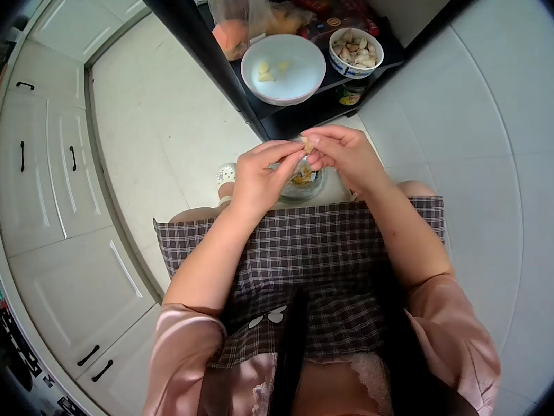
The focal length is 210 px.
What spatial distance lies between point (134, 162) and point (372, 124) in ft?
3.456

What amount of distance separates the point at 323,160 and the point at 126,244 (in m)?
0.975

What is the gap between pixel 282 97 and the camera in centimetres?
31.8

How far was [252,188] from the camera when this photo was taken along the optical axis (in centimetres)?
27.1

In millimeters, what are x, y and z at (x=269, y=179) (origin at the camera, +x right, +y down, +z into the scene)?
(-10, -37, 277)

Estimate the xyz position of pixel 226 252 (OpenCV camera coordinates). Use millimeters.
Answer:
(-72, 64, 293)

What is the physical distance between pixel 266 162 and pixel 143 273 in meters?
0.947

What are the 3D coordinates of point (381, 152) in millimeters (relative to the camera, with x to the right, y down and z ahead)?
(410, -215, 749)

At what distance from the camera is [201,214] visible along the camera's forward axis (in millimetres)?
429

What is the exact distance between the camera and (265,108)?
1.065 ft

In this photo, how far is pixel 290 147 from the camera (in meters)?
0.278

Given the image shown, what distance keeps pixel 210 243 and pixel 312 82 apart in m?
0.311

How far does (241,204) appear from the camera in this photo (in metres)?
0.281

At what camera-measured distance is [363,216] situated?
1.215 ft

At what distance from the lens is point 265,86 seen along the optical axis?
322 millimetres

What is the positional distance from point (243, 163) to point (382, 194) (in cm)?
18.6

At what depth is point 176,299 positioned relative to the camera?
0.290 m
